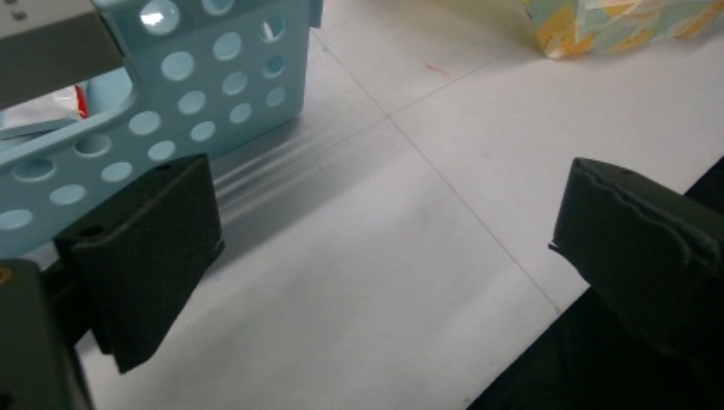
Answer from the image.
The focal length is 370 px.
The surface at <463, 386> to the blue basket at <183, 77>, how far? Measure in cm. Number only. 13.2
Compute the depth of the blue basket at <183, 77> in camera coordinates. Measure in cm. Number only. 10.5
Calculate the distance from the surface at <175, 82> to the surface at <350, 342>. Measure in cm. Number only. 9.8
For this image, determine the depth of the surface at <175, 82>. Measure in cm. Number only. 10.5
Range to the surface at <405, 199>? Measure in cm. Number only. 15.5
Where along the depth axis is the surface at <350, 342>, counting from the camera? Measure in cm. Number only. 12.7
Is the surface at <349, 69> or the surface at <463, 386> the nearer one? surface at <463, 386>
